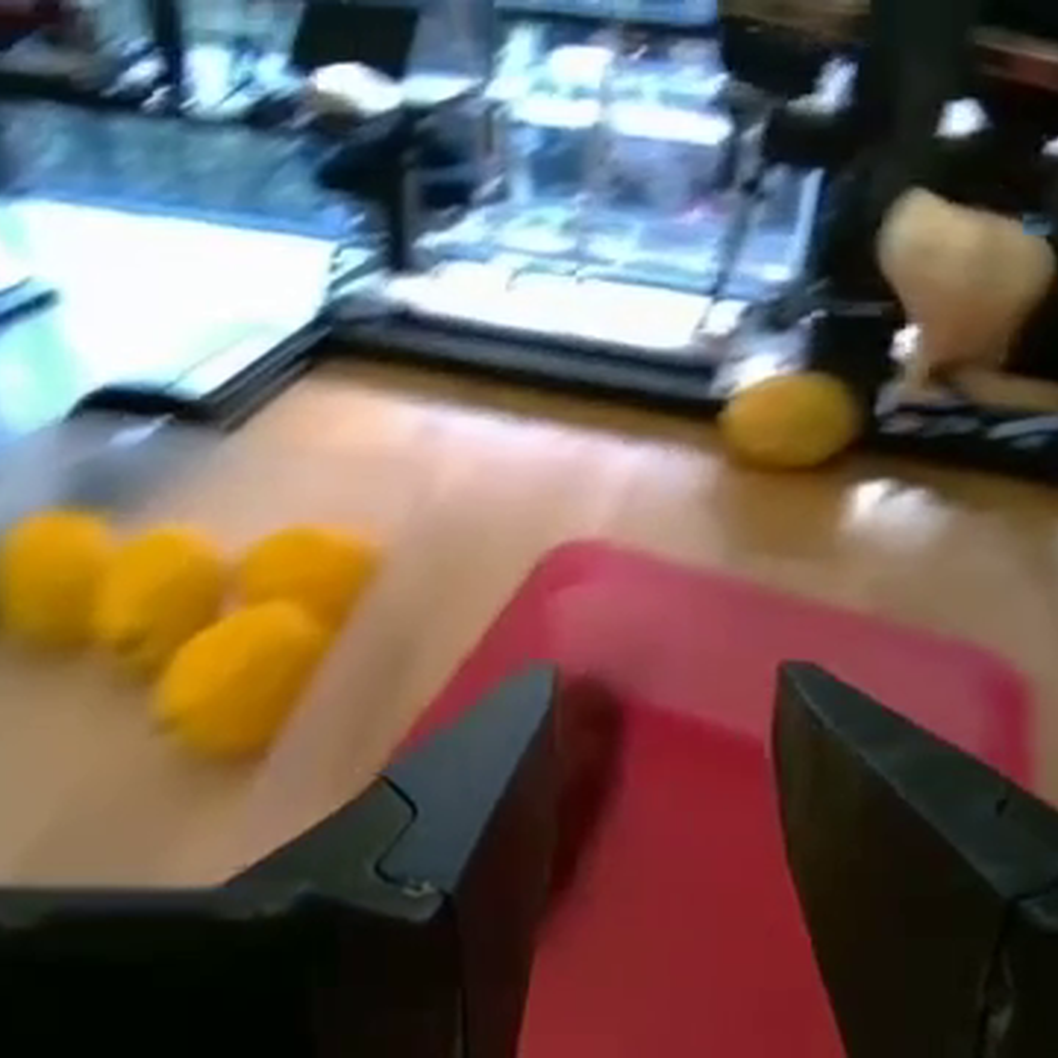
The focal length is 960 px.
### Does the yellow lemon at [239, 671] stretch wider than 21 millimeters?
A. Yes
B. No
A. Yes

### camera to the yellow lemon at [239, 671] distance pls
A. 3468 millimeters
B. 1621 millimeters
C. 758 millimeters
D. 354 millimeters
D. 354 millimeters

